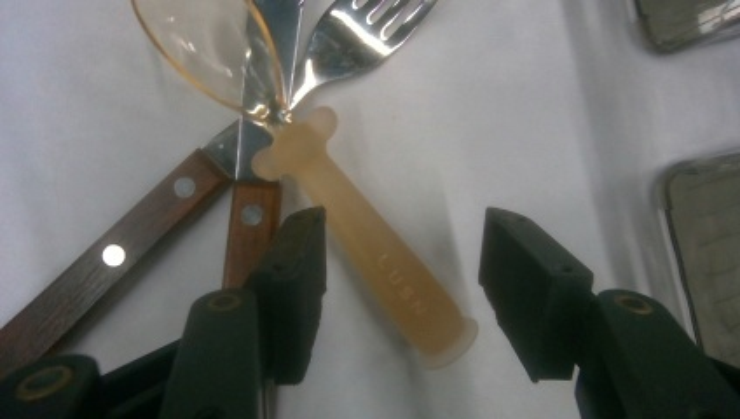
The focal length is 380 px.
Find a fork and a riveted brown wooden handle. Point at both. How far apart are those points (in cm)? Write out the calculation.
Fork: pixel (360, 34), depth ≈ 12.0 cm
Riveted brown wooden handle: pixel (178, 198), depth ≈ 10.6 cm
Difference across the image ≈ 7.3 cm
Depth difference = 12.0 - 10.6 = 1.4 cm
Straight-line distance = sqrt(difference across the image^2 + depth difference^2) = sqrt(7.3^2 + 1.4^2) = 7.4 cm
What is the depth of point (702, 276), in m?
0.122
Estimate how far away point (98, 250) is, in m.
0.104
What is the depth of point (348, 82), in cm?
12.1
